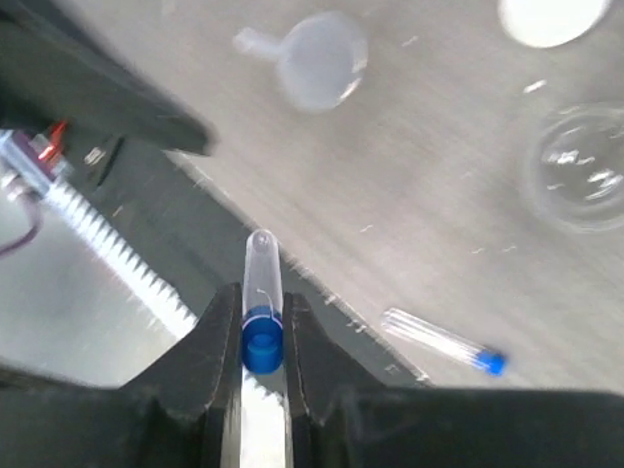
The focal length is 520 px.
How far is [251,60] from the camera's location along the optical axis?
386 mm

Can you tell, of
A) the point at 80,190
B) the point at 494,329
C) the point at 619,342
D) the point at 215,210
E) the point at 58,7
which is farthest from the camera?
the point at 80,190

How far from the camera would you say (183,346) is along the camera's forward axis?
3.82 inches

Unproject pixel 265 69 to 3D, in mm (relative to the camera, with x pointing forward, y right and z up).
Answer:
(382, -35, 121)

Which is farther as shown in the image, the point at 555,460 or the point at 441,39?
the point at 441,39

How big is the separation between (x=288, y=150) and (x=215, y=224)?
0.297 ft

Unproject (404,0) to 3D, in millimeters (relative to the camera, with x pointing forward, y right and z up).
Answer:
(333, 58, 147)

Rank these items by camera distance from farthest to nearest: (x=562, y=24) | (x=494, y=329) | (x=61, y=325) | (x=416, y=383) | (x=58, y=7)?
1. (x=61, y=325)
2. (x=416, y=383)
3. (x=494, y=329)
4. (x=562, y=24)
5. (x=58, y=7)

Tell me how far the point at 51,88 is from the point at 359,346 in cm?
28.1

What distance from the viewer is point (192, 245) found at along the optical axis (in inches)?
17.19

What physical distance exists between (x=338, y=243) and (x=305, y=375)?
295mm

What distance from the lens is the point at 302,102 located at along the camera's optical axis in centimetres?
37.4

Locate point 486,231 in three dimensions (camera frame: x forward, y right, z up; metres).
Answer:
(0.334, 0.109, 0.002)

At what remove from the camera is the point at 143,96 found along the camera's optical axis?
163 mm

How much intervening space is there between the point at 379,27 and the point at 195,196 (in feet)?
0.638

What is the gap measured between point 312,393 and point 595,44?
296 millimetres

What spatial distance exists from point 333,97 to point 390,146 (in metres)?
0.053

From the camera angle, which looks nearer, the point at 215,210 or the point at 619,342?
the point at 619,342

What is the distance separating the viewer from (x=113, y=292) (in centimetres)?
48.7

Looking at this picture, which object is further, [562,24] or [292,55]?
[292,55]

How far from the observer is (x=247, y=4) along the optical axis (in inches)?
14.95

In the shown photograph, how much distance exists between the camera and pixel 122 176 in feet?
1.505

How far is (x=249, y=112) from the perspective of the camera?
39.3 cm
